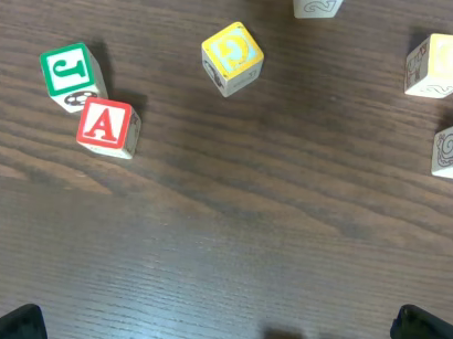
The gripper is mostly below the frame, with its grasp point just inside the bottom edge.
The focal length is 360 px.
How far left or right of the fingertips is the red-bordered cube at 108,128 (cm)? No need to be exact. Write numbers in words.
seven centimetres to the left
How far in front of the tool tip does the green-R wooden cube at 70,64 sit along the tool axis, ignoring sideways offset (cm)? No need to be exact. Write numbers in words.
seventeen centimetres
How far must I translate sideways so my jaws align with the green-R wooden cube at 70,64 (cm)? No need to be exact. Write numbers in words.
nine centimetres to the left
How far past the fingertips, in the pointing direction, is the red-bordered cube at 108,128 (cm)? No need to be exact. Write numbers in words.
fifteen centimetres
